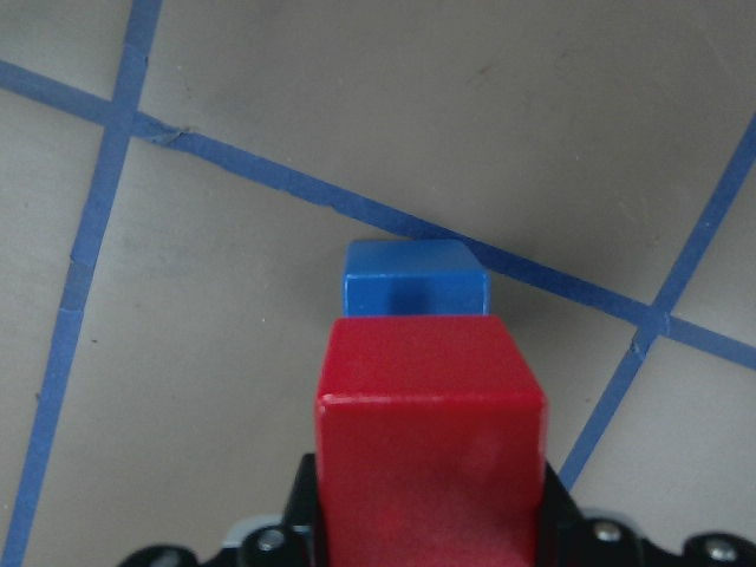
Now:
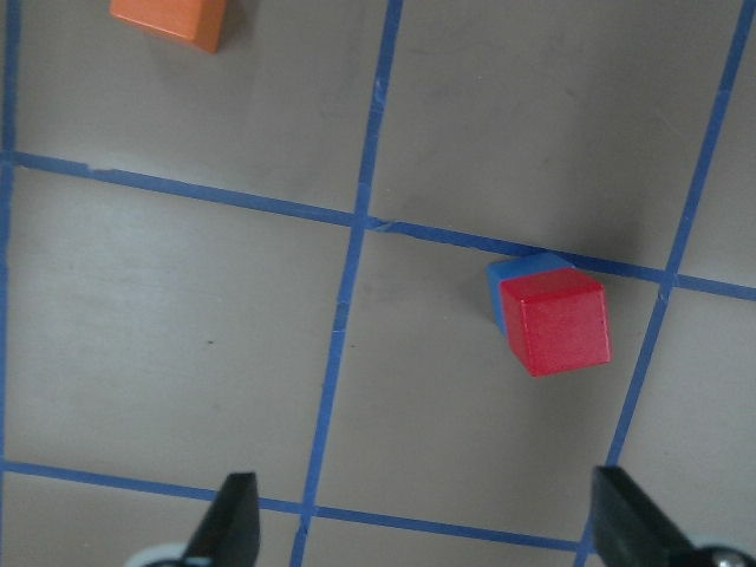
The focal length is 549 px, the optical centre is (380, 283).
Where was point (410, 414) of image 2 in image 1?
[188, 466]
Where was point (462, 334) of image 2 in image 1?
[290, 353]
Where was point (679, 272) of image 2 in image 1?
[674, 312]
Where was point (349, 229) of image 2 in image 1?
[100, 130]
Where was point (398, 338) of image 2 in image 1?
[178, 341]
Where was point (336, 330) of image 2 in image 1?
[66, 308]
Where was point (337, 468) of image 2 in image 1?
[60, 530]
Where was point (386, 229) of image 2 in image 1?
[170, 143]
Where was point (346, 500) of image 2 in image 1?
out of view
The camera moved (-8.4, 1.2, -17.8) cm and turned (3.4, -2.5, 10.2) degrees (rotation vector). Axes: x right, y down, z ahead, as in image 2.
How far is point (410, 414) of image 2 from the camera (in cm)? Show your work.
In image 1: (188, 466)
Lens distortion: small
Corrected for the turn = (188, 466) rotated by (-3.4, 2.5, -10.2) degrees = (249, 530)
Shift in x = 249 - 410 = -161 px
Pixels from centre = 249 - 380 = -131 px
Depth = (focal length * move right - pixels from centre * move ahead) / shift = (549 * (-8.4) - (-131) * (-17.8)) / (-161) = (-4611.6 - 2331.8) / (-161) = -6943.4 / (-161) = 43.1 cm
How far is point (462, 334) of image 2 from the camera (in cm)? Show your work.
In image 1: (290, 353)
Lens distortion: small
Corrected for the turn = (290, 353) rotated by (-3.4, 2.5, -10.2) degrees = (330, 399)
Shift in x = 330 - 462 = -132 px
Pixels from centre = 330 - 380 = -50 px
Depth = (focal length * move right - pixels from centre * move ahead) / shift = (549 * (-8.4) - (-50) * (-17.8)) / (-132) = (-4611.6 - 890) / (-132) = -5501.6 / (-132) = 41.7 cm
